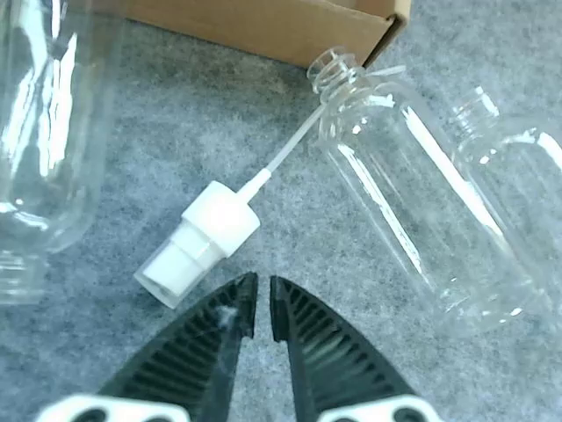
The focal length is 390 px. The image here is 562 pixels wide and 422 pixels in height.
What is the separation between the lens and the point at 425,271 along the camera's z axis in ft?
0.521

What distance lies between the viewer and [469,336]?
0.157 meters

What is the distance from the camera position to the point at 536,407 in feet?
0.515

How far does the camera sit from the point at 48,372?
120 mm

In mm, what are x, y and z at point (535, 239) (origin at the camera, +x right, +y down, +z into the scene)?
(107, 12, 174)

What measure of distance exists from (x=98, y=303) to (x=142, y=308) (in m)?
0.013

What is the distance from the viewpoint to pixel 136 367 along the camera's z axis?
84 millimetres

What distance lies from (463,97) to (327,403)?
0.157 m

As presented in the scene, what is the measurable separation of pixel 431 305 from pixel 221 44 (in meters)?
0.133

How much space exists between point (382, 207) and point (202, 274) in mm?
76

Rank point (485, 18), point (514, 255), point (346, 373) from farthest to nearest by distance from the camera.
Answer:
point (485, 18) > point (514, 255) > point (346, 373)

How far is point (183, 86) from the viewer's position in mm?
152

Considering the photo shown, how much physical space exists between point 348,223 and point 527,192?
0.288 ft

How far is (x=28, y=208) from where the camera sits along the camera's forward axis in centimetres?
12.9

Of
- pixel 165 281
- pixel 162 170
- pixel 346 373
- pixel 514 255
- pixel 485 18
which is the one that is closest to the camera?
pixel 346 373

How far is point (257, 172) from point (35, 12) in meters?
0.099

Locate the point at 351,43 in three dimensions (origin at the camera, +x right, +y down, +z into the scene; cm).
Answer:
(2.2, -6.2, 14.8)

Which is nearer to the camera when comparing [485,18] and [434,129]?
[434,129]

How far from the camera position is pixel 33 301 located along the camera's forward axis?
0.124 metres

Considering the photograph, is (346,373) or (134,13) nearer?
(346,373)

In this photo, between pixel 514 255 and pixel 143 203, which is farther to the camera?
pixel 514 255

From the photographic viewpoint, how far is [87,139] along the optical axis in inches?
5.46

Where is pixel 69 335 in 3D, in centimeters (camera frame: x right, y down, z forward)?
(-6.9, 3.9, 12.4)
